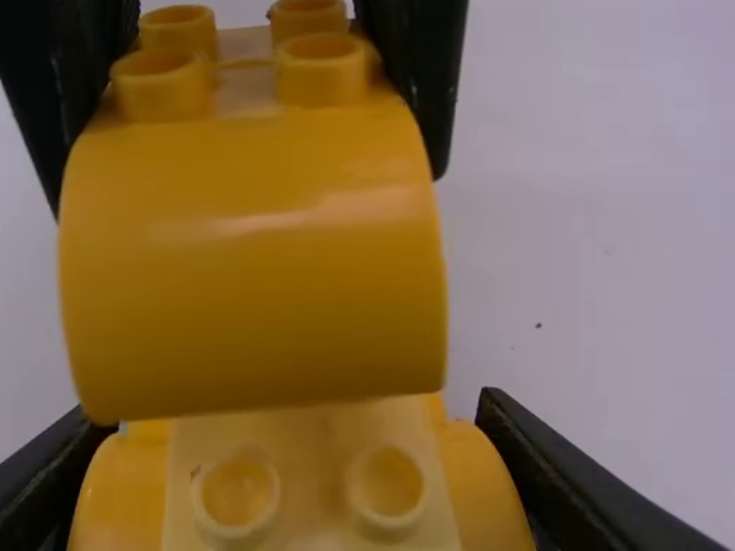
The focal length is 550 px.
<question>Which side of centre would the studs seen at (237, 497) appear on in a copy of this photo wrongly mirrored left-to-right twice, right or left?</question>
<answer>left</answer>
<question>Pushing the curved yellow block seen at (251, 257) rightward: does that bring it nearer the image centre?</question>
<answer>yes</answer>
